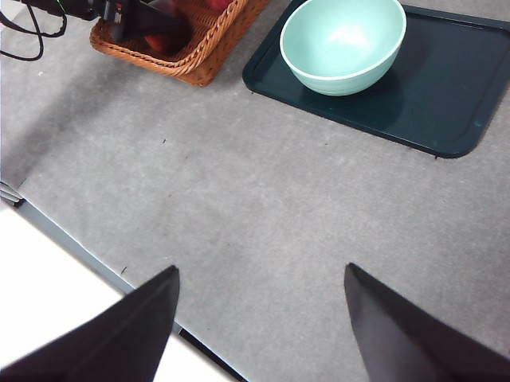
Query: Checking alignment with the basket at 197,63: does the arm go left or right? Answer in JSON.
Result: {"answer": "left"}
Query: Tell me the distance from the viewpoint to the basket at 197,63. [centimetres] Answer in JSON.
Result: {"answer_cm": 39.5}
Query: distance left right from fingers to the dark tray at 433,105 in centimetres? Answer in JSON. Count right as positive.
Result: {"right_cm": 16.6}
Query: Report the horizontal and vertical correction that brings the gripper in line with the teal bowl at 339,44. [centimetres] Answer in JSON. Count right and up as positive.
Result: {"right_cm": 8.8, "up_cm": 7.9}
